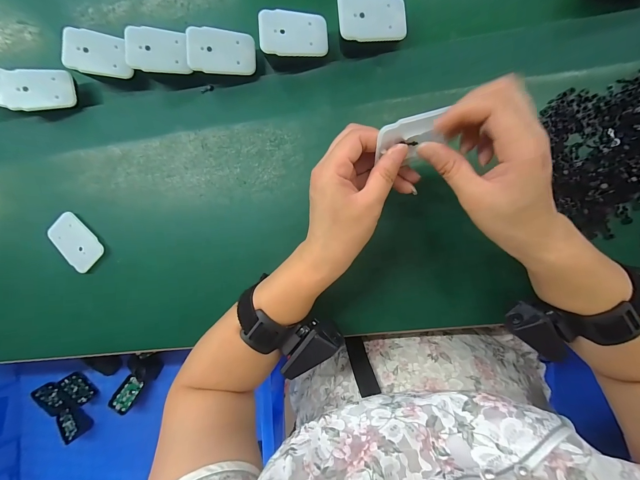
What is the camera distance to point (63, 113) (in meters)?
0.340

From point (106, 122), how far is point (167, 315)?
0.248 m

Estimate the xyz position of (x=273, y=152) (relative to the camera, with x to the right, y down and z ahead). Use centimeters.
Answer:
(-5.2, -9.8, 31.8)

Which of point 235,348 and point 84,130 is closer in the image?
point 235,348

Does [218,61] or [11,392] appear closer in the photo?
[218,61]

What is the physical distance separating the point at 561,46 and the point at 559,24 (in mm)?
21

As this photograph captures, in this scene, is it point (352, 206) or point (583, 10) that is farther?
point (583, 10)

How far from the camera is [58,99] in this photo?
31.9 centimetres

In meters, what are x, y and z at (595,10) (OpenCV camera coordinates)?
(0.275, -0.230, 0.285)

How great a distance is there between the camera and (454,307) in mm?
302

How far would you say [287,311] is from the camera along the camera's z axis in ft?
0.785

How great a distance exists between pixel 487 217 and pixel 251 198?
23.1 centimetres

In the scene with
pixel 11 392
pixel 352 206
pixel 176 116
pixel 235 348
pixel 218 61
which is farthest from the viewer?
pixel 11 392

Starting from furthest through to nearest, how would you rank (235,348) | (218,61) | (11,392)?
(11,392)
(218,61)
(235,348)

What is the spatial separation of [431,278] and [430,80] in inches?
8.27

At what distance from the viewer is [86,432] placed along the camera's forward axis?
0.579m

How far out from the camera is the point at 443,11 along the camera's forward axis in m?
0.295

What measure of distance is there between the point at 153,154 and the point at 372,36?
26.9 centimetres

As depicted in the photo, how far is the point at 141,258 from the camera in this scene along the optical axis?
1.086 ft

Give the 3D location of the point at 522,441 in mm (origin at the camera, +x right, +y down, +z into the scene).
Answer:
(142, 142, 201)

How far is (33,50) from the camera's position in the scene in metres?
0.339

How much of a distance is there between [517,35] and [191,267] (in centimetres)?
42.4

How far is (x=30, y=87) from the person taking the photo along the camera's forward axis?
1.032 feet
